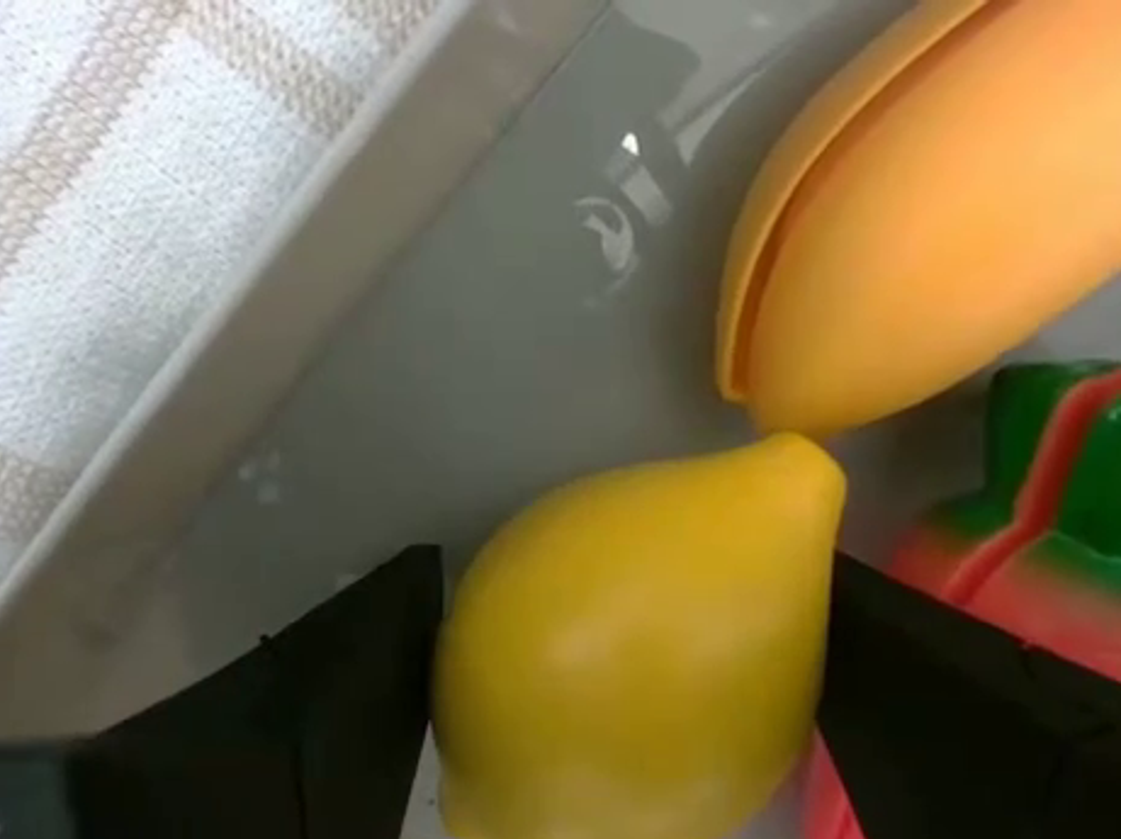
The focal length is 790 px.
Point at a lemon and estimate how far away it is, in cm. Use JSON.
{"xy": [635, 645], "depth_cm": 7.1}
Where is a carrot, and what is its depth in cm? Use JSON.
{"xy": [1080, 572], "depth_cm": 8.2}
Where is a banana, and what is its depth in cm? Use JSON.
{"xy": [995, 207], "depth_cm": 7.0}
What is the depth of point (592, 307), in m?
0.100
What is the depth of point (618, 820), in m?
0.071
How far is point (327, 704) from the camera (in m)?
0.063
